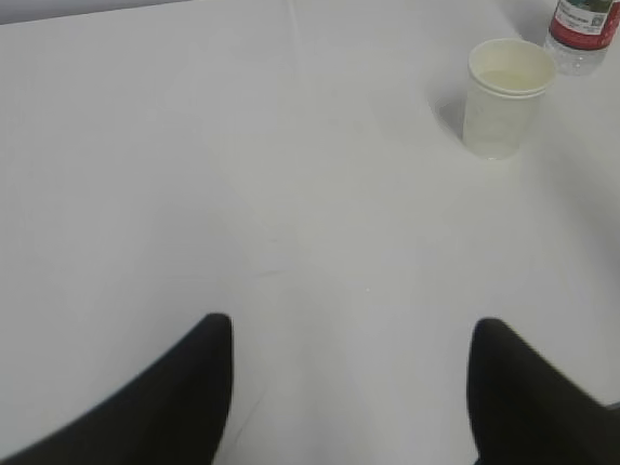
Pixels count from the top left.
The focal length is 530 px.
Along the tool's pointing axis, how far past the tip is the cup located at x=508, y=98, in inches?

Approx. 12.7 inches.

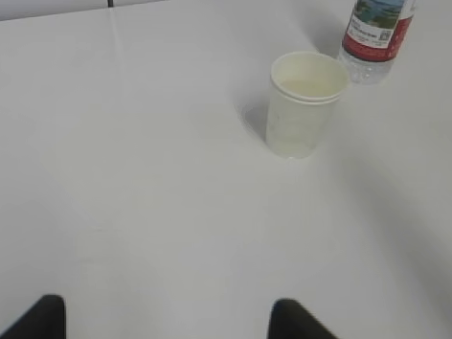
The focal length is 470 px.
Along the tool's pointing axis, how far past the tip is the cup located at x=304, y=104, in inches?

Approx. 12.8 inches.

